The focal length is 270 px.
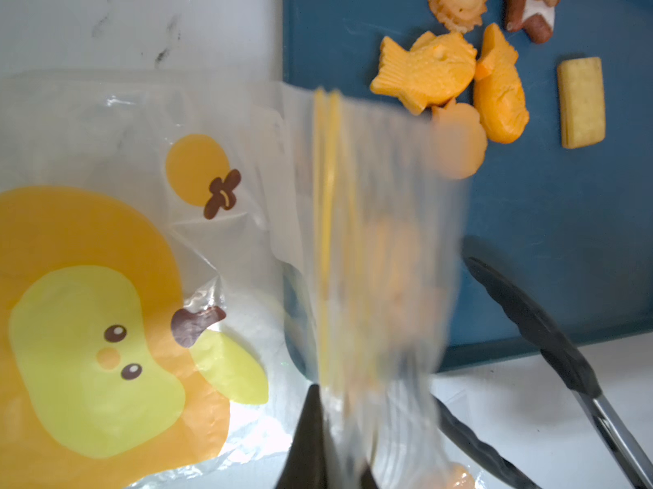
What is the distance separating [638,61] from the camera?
0.712ft

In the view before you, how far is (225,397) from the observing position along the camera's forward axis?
0.453 feet

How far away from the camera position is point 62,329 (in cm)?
11.4

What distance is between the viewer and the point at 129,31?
0.391ft

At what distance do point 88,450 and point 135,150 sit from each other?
0.408 feet

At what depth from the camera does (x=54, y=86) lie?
11.1 centimetres

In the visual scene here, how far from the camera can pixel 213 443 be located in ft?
0.45

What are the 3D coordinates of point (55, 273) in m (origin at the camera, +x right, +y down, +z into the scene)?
(-0.110, 0.011, 0.111)

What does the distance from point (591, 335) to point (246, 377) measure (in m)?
0.27

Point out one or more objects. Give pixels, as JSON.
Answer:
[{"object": "clear resealable bag", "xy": [360, 254]}]

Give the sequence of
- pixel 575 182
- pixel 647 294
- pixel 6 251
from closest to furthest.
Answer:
pixel 6 251 < pixel 575 182 < pixel 647 294

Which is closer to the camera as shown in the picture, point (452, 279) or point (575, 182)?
point (452, 279)

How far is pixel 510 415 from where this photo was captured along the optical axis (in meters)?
0.21

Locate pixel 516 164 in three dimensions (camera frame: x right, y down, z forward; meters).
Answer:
(0.128, -0.051, 0.184)

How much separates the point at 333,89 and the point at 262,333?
127 mm

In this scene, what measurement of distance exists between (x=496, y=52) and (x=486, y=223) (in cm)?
9.5

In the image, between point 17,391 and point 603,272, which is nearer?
point 17,391

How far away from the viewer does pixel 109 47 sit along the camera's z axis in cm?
11.7
